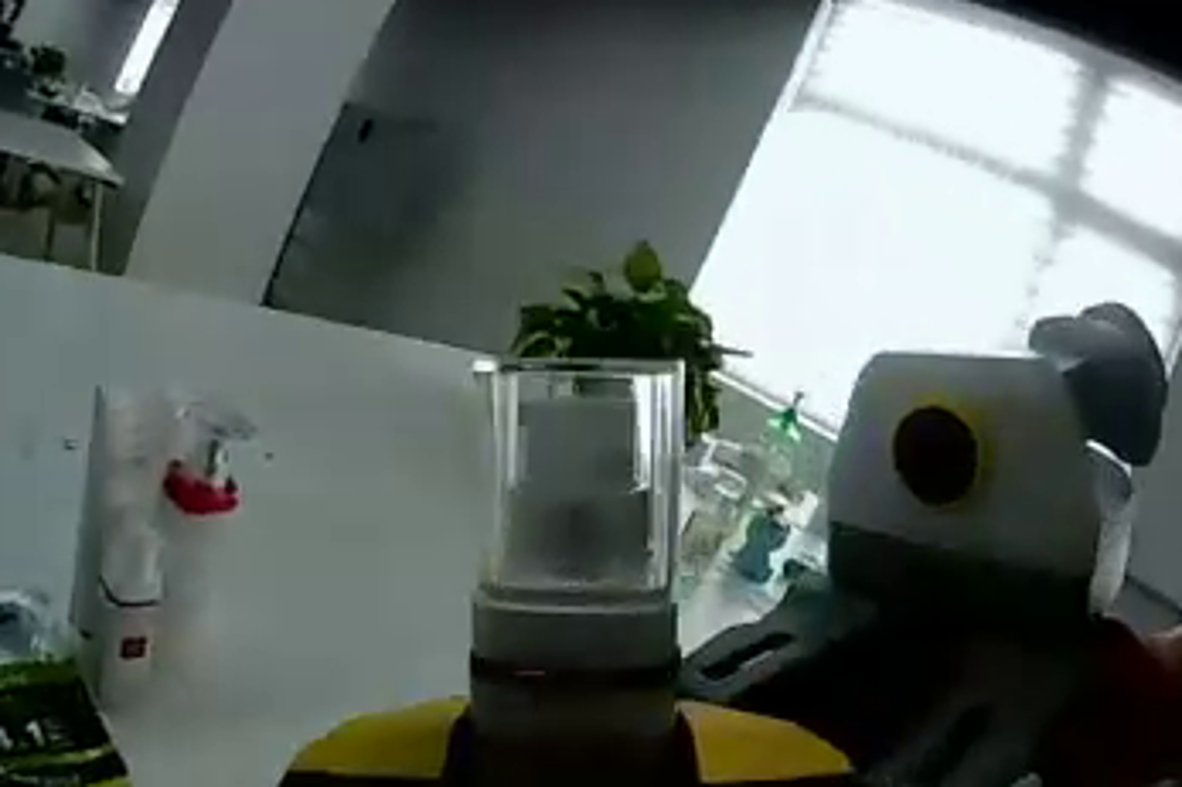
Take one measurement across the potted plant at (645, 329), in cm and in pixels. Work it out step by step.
Actual size ≈ 30.5 cm
Opposite edges: (562, 289), (721, 367)
Size in the image = sqrt((721 - 562)^2 + (367 - 289)^2) = 177 px
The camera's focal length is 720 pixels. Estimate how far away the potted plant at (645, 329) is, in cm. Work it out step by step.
Distance = focal length * actual size / size in the image = 720 * 30.5 / 177 = 124.1 cm
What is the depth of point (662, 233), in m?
2.827
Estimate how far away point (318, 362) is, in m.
1.105
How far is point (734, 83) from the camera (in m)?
2.739
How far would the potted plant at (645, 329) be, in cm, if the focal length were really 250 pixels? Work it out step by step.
Distance = focal length * actual size / size in the image = 250 * 30.5 / 177 = 43.1 cm
